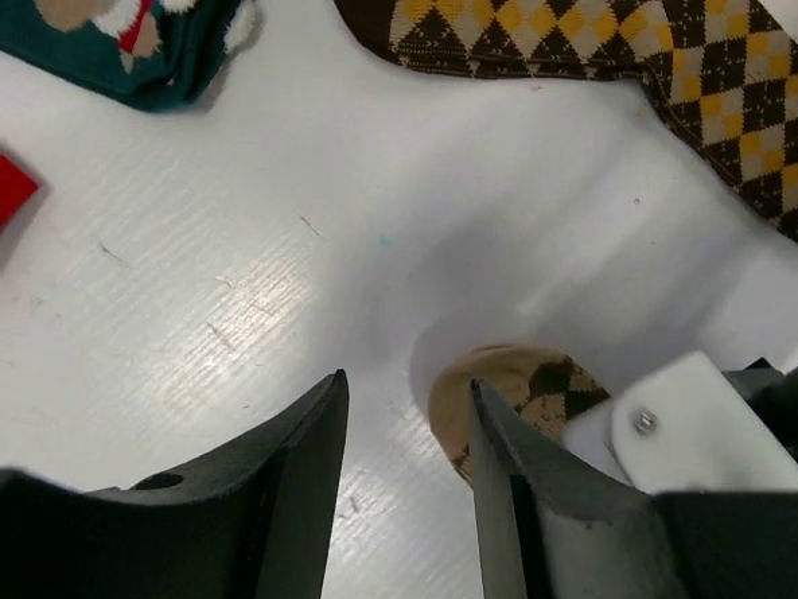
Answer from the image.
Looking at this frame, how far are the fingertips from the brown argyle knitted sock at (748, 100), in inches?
Close to 9.4 inches.
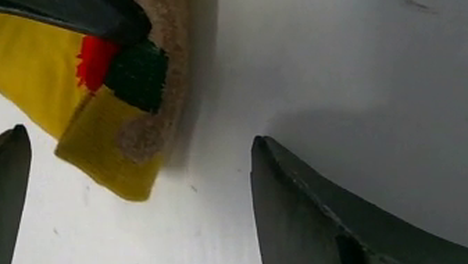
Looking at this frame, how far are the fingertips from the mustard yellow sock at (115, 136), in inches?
Close to 0.4 inches.
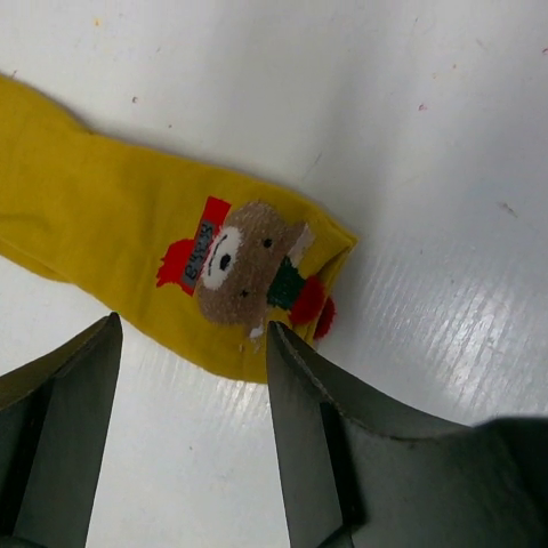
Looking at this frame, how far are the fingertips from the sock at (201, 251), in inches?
Close to 2.1 inches.
